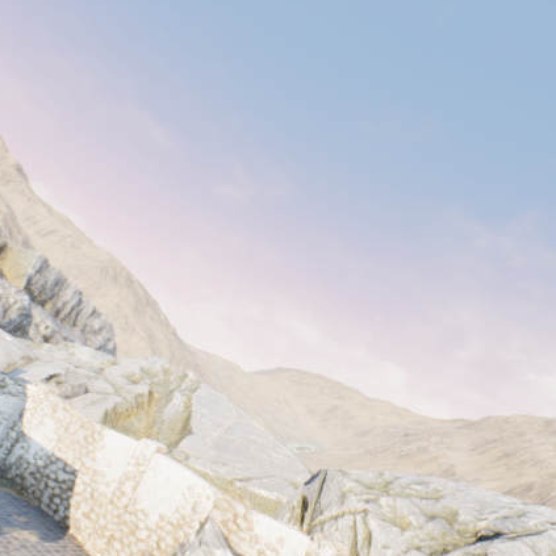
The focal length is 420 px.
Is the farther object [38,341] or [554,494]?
[554,494]

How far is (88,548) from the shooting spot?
11.7 m

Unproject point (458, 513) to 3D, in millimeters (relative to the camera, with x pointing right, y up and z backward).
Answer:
(5312, -6957, -11155)

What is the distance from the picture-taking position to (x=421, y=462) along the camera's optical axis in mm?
70842

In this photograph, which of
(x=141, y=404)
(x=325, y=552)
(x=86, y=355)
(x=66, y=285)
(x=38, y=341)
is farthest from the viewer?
(x=66, y=285)

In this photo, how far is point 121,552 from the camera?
11298mm

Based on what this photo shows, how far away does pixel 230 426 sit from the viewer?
741 inches

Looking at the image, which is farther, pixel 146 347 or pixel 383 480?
pixel 146 347

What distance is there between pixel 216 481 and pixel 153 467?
9.05ft

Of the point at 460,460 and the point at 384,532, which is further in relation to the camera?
the point at 460,460

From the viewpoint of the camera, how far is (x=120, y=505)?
12.0 meters

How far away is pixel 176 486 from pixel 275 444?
660 cm

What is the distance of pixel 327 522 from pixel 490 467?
72.3 m

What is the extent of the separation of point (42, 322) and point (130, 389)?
16071 mm

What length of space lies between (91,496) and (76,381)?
809 cm

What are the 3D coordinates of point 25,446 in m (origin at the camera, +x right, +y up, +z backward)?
(-8.85, -6.13, -15.61)

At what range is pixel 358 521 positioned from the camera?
32.5 feet

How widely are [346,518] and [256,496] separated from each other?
4247 mm

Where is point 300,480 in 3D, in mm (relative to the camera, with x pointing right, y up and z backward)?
(864, -7428, -14587)

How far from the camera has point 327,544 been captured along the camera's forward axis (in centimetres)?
848

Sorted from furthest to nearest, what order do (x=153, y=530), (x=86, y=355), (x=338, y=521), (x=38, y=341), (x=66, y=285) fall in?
(x=66, y=285) > (x=38, y=341) > (x=86, y=355) > (x=153, y=530) > (x=338, y=521)

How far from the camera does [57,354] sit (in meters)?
27.8

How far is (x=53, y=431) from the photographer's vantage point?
15.3 meters
